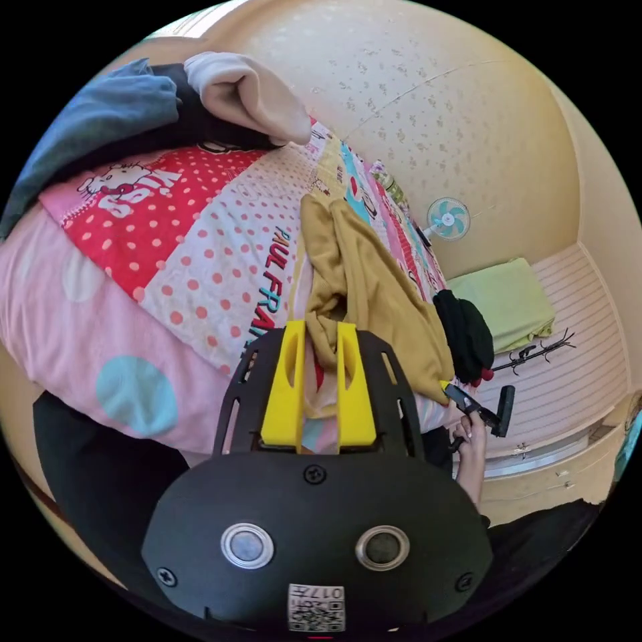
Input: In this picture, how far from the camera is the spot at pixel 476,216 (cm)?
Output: 138.7 centimetres.
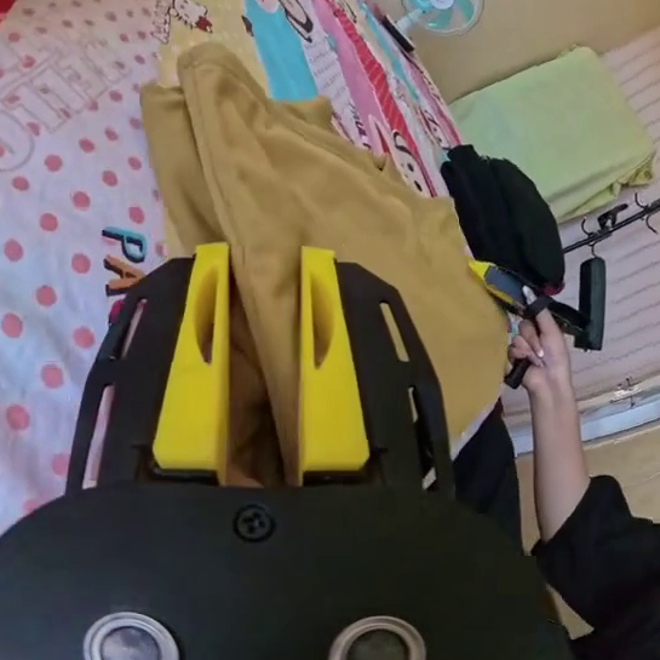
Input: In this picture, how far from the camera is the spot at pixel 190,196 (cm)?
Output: 16.6 centimetres.
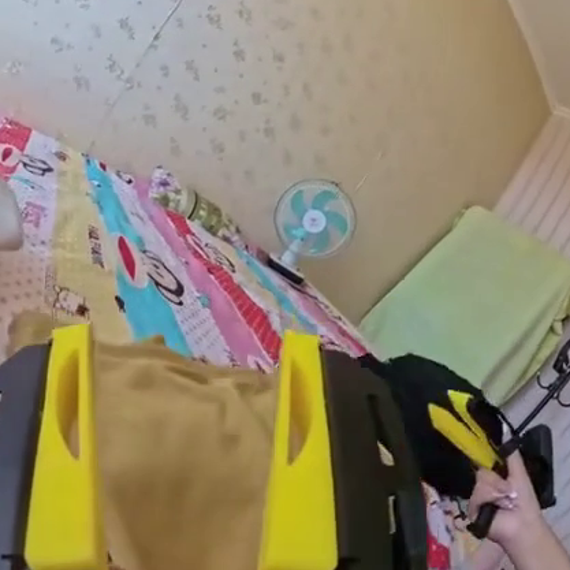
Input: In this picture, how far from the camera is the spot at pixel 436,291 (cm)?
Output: 263.7 centimetres.
